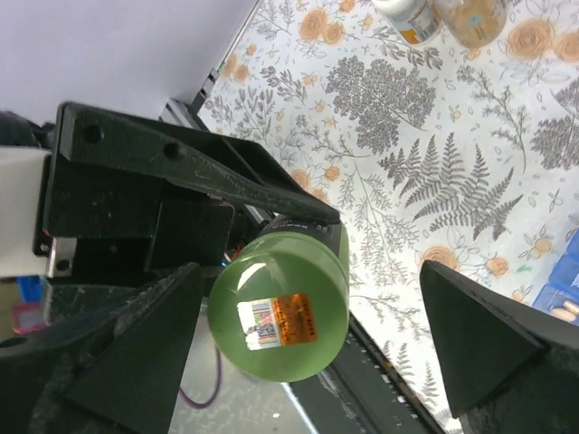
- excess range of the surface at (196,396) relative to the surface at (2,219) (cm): 44
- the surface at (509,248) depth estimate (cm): 36
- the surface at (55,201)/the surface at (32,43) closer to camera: surface at (55,201)
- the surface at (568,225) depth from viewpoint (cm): 33
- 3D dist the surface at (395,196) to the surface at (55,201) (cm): 34
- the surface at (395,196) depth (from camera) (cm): 44
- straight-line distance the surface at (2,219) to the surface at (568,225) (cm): 40
